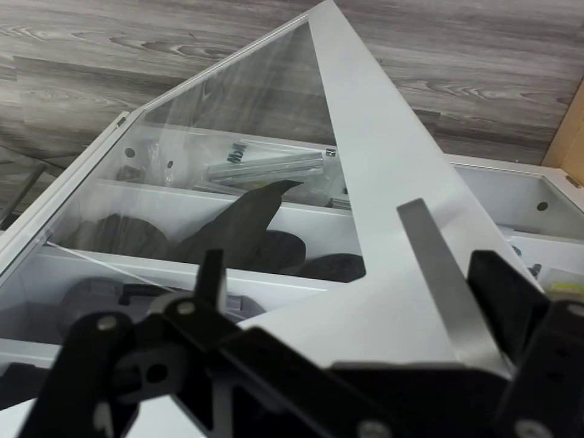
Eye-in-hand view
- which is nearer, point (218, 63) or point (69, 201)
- Point (69, 201).
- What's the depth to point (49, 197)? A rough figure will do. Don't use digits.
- Eighty centimetres.
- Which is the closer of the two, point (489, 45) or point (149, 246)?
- Point (149, 246).
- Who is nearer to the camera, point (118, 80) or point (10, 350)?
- Point (10, 350).
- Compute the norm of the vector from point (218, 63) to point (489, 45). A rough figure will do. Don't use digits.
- Seventy-three centimetres.
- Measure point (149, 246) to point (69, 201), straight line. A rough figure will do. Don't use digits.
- Eighteen centimetres.
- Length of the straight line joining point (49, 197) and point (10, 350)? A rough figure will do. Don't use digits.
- Thirty-three centimetres.
